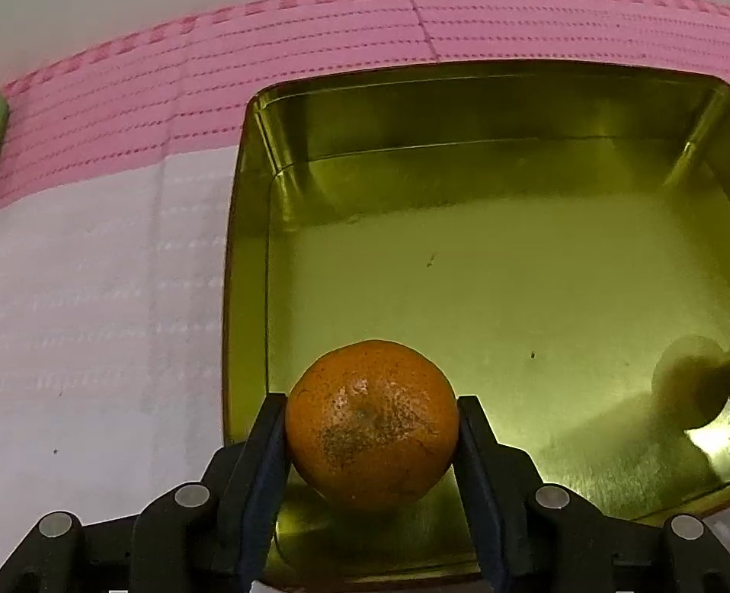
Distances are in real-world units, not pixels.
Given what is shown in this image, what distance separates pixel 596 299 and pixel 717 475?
0.089 metres

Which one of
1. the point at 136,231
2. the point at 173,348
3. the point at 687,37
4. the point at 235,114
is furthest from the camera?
the point at 687,37

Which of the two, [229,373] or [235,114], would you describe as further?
[235,114]

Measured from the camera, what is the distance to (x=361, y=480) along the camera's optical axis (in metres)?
0.095

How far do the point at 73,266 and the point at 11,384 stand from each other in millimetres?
67

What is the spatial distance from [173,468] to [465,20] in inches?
11.80

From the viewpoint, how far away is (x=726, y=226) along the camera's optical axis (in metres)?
0.181

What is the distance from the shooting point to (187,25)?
28.7 cm

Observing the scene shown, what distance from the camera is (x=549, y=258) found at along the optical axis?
0.181 m

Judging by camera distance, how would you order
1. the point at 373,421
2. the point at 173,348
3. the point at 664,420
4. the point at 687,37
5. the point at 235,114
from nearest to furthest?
the point at 373,421 < the point at 664,420 < the point at 173,348 < the point at 235,114 < the point at 687,37

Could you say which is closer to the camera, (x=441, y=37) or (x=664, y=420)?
(x=664, y=420)

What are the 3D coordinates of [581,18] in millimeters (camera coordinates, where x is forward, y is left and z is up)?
(263, -153, 196)

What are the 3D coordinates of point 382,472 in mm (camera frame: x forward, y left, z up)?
(95, -4, -38)

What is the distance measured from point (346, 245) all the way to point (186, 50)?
0.202 meters

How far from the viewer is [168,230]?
7.94 inches

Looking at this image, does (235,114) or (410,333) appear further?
(235,114)

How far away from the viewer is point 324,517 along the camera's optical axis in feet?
0.467

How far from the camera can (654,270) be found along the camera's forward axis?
174 mm

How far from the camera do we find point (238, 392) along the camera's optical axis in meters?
0.122

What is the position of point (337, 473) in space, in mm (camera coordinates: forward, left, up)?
(96, 6, -38)

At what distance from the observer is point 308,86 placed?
0.170 m

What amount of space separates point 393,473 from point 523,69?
0.536 feet

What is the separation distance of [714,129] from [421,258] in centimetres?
17.5
